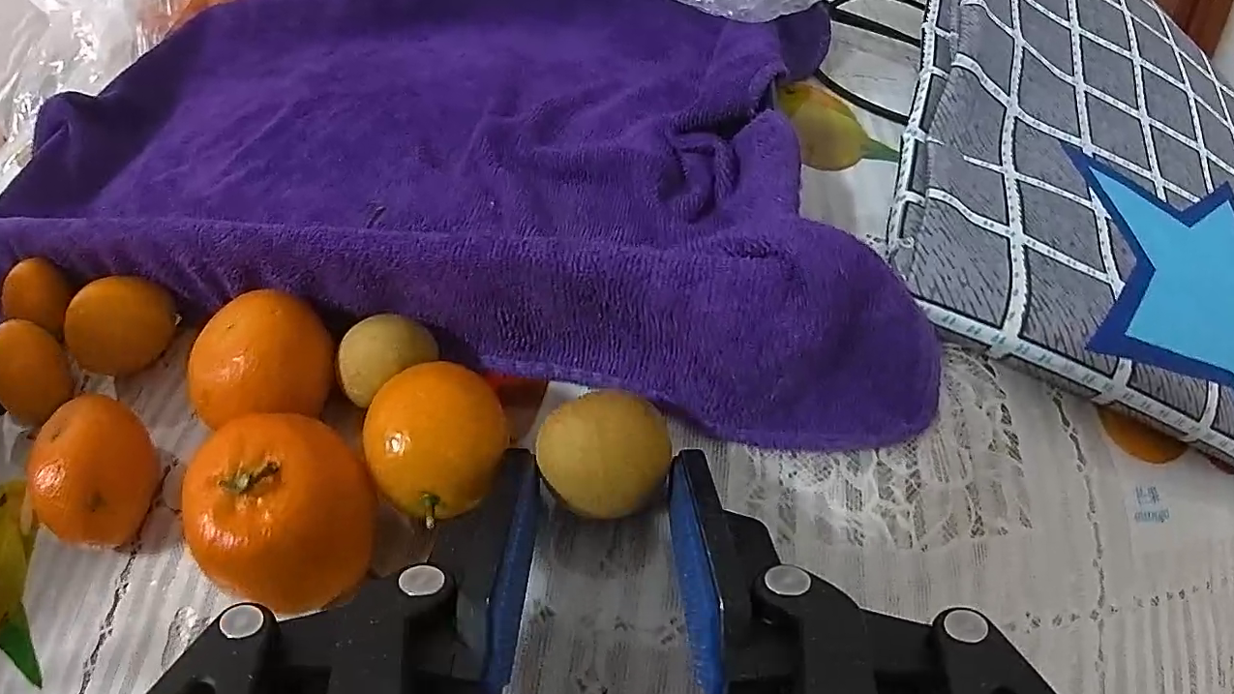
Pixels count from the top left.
the grey checked cushion near (x=1105, y=162) / the yellow round fruit near (x=604, y=452) distance ... 230 millimeters
width of the yellow round fruit ... 26 millimeters
farther from viewpoint the yellow round fruit vs the grey checked cushion ... the grey checked cushion
